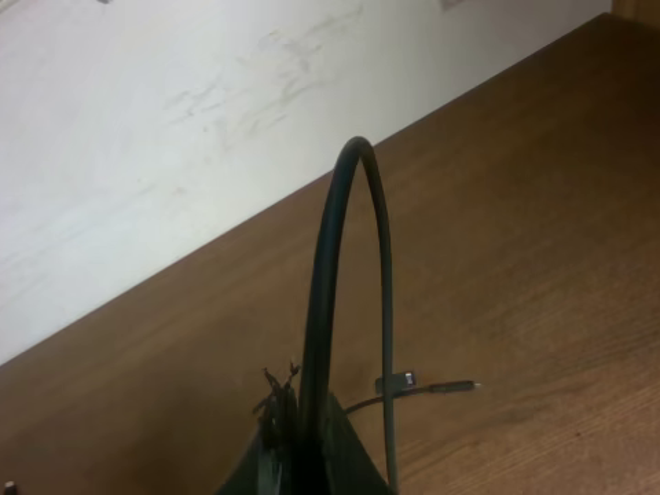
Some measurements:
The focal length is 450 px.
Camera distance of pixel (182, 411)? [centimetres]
I'd say 50.2 centimetres.
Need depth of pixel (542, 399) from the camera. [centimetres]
37.4 centimetres or so.
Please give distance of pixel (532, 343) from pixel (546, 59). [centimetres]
Looks like 44.0 centimetres.
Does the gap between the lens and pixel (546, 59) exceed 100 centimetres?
Nope
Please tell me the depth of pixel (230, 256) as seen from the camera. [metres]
Maybe 0.634 metres.
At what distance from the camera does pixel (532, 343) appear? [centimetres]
Its depth is about 40.5 centimetres.
